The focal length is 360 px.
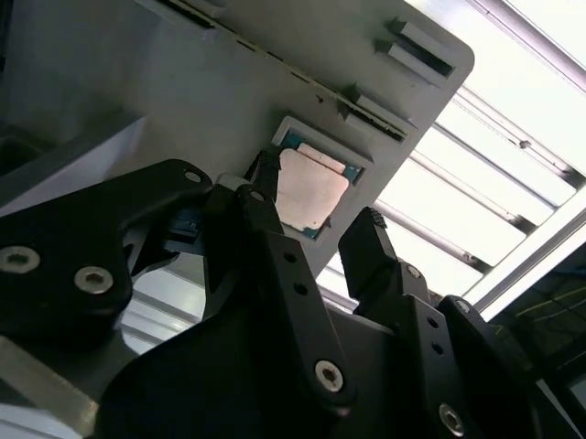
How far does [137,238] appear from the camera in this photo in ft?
0.30

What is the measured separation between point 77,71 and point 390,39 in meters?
0.17

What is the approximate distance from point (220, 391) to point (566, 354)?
1.72m

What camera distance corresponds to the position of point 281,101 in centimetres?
19.7

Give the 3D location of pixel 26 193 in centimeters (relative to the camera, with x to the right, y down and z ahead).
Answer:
(-8.7, -0.8, 11.8)

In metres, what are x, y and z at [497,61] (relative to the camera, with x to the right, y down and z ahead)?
(0.110, -0.083, 0.192)

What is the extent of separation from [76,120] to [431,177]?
212mm

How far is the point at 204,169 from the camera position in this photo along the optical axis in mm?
218

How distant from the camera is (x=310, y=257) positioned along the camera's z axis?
246 mm

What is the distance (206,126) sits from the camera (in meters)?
0.20

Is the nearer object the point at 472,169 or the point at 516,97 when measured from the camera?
the point at 516,97

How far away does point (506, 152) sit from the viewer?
216 millimetres

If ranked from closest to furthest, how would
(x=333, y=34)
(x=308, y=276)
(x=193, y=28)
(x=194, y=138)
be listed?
1. (x=308, y=276)
2. (x=193, y=28)
3. (x=333, y=34)
4. (x=194, y=138)

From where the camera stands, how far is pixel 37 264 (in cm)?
6.3

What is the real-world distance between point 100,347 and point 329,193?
0.16 meters

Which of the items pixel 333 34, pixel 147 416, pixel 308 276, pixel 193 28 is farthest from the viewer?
pixel 333 34

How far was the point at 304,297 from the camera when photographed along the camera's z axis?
0.08 m

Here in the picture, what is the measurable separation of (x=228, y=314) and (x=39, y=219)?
1.67 inches

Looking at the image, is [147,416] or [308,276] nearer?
[147,416]

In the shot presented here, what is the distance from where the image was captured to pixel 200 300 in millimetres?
278

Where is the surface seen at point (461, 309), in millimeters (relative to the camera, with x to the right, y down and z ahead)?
(54, 29, 114)

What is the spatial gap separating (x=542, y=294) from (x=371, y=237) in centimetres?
140.6
